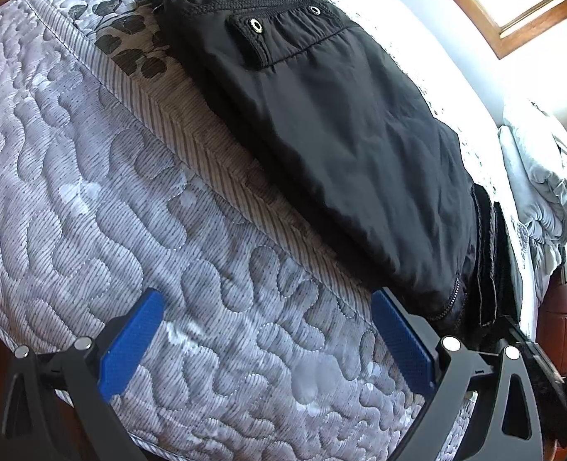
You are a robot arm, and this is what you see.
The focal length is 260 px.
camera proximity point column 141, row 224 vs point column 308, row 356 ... point column 141, row 224
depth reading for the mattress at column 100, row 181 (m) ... 0.133
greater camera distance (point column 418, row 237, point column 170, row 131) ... point column 418, row 237
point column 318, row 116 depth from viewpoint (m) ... 0.181
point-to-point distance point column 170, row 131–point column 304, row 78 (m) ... 0.116
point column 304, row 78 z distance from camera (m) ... 0.184
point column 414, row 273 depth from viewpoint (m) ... 0.201
